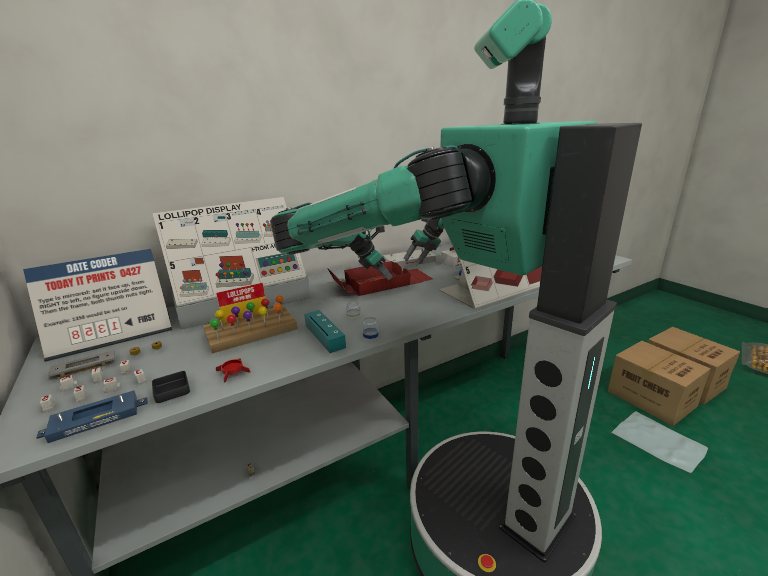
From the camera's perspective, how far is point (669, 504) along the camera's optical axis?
59.41 inches

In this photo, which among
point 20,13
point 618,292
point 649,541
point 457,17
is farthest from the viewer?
point 618,292

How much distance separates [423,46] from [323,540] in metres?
1.914

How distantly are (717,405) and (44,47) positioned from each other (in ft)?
9.875

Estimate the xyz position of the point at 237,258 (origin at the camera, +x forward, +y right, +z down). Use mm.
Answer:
(1323, -489, -99)

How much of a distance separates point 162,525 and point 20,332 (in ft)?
2.306

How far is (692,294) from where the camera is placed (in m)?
3.090

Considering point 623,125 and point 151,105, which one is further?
point 151,105

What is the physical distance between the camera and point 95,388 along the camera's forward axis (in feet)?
3.207

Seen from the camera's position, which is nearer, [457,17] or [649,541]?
[649,541]

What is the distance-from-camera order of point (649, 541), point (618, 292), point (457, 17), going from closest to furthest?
point (649, 541) → point (457, 17) → point (618, 292)

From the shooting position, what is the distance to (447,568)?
1088 millimetres

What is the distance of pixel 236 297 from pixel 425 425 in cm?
116.8

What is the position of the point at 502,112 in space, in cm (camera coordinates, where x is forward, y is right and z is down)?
(188.7, 56.5, -83.6)

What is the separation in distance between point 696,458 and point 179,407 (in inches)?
79.56

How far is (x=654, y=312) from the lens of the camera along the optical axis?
2.934 meters

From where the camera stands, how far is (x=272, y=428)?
146.3 centimetres

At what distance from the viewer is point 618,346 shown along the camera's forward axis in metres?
2.528

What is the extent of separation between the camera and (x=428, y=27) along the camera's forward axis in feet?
5.125

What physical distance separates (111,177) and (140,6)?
48.5 centimetres

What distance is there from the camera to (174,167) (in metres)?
1.278

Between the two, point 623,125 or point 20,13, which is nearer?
point 623,125

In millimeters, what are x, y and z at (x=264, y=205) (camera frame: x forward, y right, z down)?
(1394, -421, -290)
